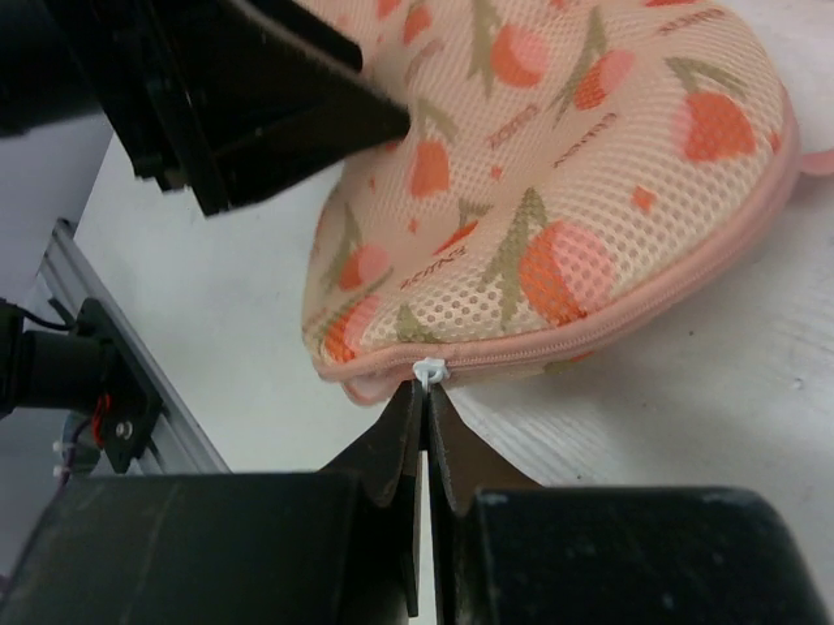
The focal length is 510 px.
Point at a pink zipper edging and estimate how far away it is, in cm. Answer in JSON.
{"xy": [635, 309], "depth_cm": 12.2}
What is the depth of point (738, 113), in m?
0.12
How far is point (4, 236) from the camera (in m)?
0.60
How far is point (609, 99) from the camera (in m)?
0.15
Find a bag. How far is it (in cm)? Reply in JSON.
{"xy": [597, 155], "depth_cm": 13.6}
